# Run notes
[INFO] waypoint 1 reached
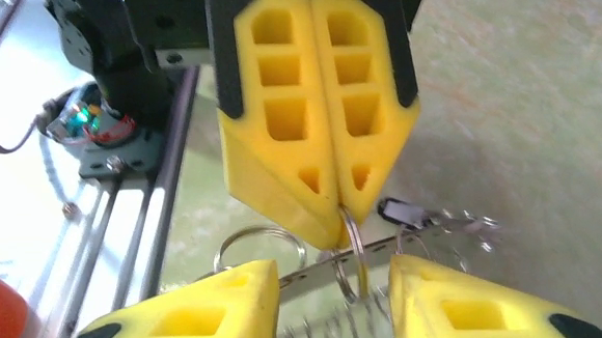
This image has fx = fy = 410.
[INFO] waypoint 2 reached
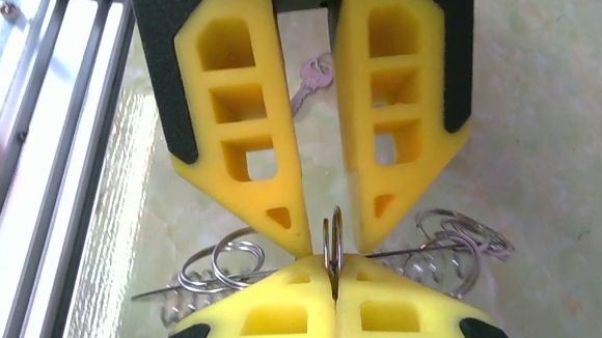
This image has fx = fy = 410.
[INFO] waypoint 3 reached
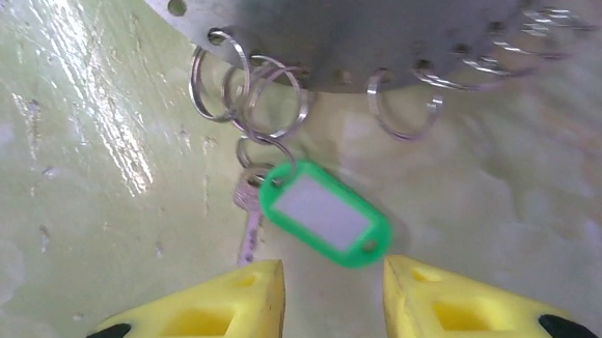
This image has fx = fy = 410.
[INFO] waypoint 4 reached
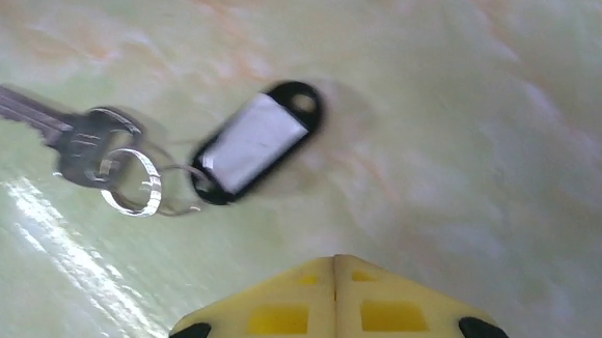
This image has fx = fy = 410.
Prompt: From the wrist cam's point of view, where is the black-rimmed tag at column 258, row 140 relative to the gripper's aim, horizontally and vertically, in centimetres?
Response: left 2.4, up 1.1

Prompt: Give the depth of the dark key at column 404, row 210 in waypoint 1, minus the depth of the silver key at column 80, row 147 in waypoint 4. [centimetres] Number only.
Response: 20.0

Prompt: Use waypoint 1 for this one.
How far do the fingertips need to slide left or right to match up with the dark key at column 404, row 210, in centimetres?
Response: right 6.0

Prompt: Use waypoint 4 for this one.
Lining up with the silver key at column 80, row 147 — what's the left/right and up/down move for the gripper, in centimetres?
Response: left 7.9, up 1.1

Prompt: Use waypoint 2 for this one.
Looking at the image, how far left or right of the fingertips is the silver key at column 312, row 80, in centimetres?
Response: left 1.2

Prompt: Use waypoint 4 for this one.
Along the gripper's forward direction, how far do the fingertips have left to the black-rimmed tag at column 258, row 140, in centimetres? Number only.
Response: 4.7

